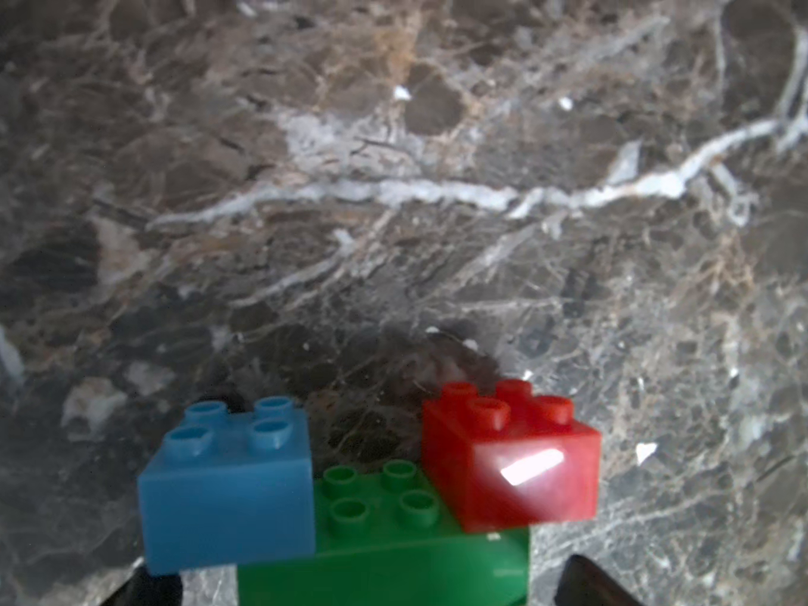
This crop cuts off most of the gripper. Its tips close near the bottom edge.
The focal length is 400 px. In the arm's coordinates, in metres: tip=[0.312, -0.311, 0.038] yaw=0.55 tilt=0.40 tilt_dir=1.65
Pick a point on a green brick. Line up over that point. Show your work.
Green brick: pixel (396, 572)
Where the gripper would land: (360, 573)
Error right in the image ≈ 0.005 m
Error up in the image ≈ 0.008 m
Image right, in the arm's axes = (cos(yaw), sin(yaw)) = (cos(0.55), sin(0.55)) = (0.853, 0.523)
Image up, in the arm's axes = (-sin(yaw), cos(yaw)) = (-0.523, 0.853)
Move = error right × image right + error up × image up = 0.005 × (0.853, 0.523) + 0.008 × (-0.523, 0.853) = (0.000, 0.009) m
New position = tip + move = (0.312, -0.311) + (0.000, 0.009) = (0.312, -0.302) m
Length of the move = √(0.000² + 0.009²) = 0.009 m
Lined up already (within 0.02 m)? 0.009 < 0.02, so yes
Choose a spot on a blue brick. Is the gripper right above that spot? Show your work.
Blue brick: pixel (225, 490)
Where the gripper would land: (360, 573)
Error right in the image ≈ -0.029 m
Error up in the image ≈ 0.028 m
Image right, in the arm's axes = (cos(yaw), sin(yaw)) = (cos(0.55), sin(0.55)) = (0.853, 0.523)
Image up, in the arm's axes = (-sin(yaw), cos(yaw)) = (-0.523, 0.853)
Move = error right × image right + error up × image up = -0.029 × (0.853, 0.523) + 0.028 × (-0.523, 0.853) = (-0.039, 0.009) m
New position = tip + move = (0.312, -0.311) + (-0.039, 0.009) = (0.273, -0.302) m
Length of the move = √((-0.039)² + 0.009²) = 0.040 m
Lined up (within 0.02 m)? 0.040 ≥ 0.02, so no
